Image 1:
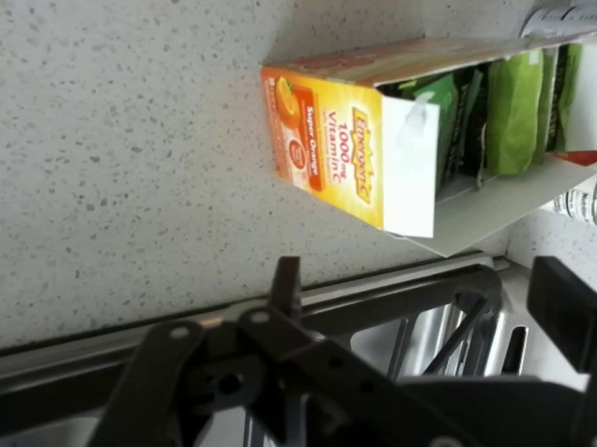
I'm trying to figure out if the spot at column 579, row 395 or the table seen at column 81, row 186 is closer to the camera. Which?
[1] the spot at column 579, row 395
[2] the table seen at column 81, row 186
[1]
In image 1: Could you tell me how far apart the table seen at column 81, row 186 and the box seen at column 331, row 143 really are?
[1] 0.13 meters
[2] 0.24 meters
[1]
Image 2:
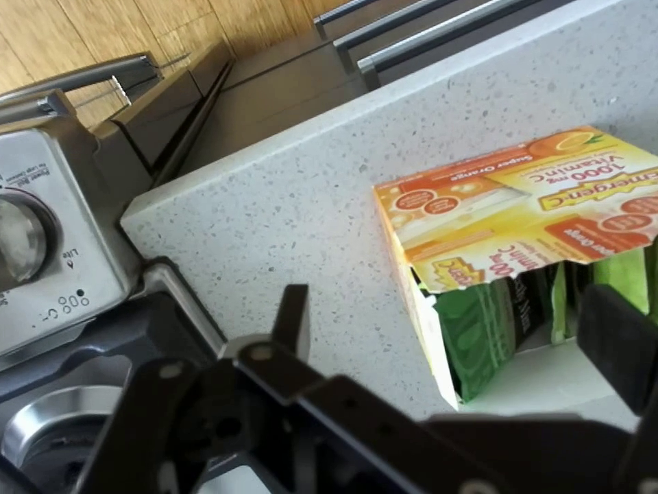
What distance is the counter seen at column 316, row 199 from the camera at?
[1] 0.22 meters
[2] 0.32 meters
[2]
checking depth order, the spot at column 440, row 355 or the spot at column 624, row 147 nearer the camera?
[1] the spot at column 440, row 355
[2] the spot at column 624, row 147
[1]
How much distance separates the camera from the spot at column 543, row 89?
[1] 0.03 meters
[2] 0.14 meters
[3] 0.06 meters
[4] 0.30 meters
[4]
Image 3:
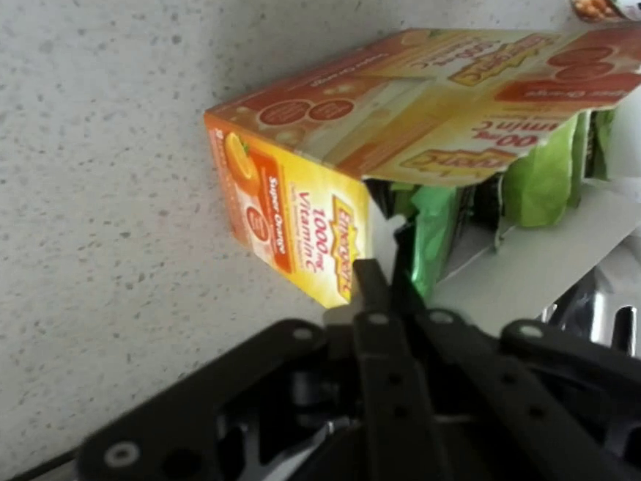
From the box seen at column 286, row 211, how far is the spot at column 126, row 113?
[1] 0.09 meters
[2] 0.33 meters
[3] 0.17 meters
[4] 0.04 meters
[1]
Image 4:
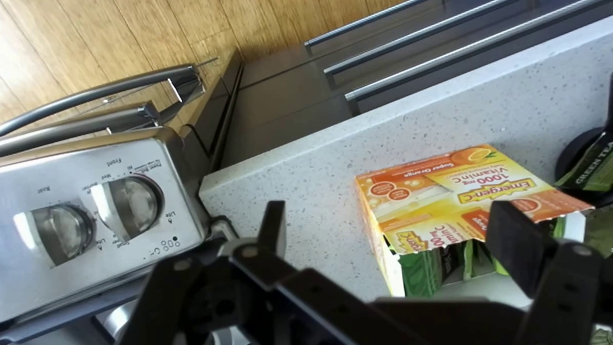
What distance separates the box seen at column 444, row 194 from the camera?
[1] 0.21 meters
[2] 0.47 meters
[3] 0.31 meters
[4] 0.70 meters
[3]
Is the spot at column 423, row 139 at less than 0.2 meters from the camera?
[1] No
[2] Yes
[1]
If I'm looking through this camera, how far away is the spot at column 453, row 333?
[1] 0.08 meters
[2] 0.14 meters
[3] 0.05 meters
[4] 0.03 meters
[1]
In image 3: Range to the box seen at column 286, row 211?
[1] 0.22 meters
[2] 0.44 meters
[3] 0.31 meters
[1]
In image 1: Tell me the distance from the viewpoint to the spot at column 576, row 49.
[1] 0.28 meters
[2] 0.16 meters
[1]
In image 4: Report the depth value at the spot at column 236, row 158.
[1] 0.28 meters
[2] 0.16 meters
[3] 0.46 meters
[3]
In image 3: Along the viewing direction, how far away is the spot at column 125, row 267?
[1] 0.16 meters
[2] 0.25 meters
[2]
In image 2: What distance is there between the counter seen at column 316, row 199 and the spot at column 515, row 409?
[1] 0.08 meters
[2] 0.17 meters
[2]
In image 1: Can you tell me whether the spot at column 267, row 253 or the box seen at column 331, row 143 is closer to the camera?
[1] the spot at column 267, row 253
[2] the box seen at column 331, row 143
[2]
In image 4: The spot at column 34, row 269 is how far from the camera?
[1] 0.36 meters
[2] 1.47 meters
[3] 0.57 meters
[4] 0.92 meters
[1]
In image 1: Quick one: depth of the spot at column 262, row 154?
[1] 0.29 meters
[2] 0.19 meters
[1]
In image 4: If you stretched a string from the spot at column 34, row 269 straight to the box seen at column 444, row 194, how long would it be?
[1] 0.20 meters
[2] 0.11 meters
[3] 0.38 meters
[3]
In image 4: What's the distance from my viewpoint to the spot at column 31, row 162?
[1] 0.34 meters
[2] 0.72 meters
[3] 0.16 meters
[1]
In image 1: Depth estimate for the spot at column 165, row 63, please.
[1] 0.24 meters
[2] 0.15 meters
[1]
